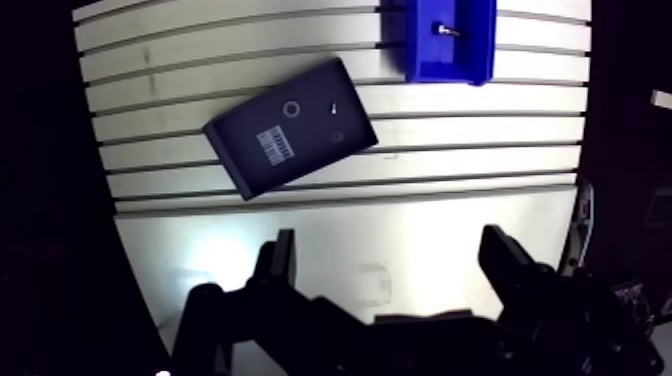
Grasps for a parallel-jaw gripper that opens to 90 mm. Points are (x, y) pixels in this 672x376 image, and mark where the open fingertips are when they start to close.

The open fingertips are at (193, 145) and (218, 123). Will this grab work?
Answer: No

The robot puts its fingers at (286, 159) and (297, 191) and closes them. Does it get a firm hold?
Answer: Yes

